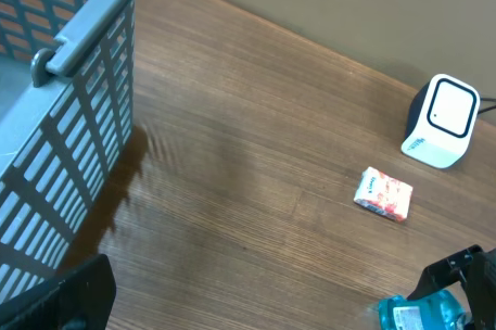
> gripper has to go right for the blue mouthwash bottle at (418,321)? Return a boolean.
true
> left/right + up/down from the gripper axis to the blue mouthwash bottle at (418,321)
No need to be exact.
0.13 metres to the right, then 0.25 metres down
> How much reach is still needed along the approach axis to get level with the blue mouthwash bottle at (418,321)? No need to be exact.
0.17 metres
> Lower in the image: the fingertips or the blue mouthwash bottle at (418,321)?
the blue mouthwash bottle at (418,321)
